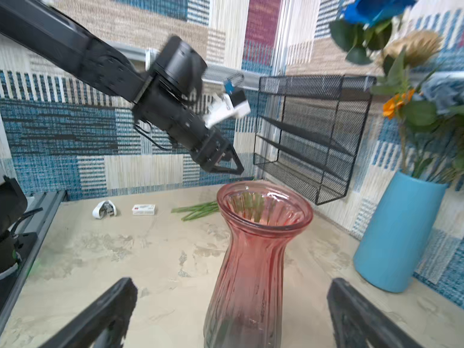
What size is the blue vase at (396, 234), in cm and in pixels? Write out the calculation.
Actual span ~ 20.8 cm
Edges: (374, 285), (422, 180)
Span in the image = sqrt((422 - 374)**2 + (285 - 180)**2) = 115 px
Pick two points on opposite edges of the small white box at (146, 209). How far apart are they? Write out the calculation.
Actual span ~ 6.1 cm
Edges: (132, 209), (155, 209)
Span in the image = 155 - 132 = 23 px
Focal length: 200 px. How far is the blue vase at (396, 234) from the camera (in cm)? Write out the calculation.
Distance from the camera = focal length * actual span / span in the image = 200 * 20.8 / 115 = 36.2 cm
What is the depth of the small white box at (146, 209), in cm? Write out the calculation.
Distance from the camera = focal length * actual span / span in the image = 200 * 6.1 / 23 = 53.0 cm
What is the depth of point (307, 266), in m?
0.440
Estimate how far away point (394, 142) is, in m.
0.503
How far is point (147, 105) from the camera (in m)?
0.305
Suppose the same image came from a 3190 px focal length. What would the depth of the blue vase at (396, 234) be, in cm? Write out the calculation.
Distance from the camera = focal length * actual span / span in the image = 3190 * 20.8 / 115 = 577.0 cm
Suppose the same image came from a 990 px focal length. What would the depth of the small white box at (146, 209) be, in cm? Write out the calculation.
Distance from the camera = focal length * actual span / span in the image = 990 * 6.1 / 23 = 262.6 cm
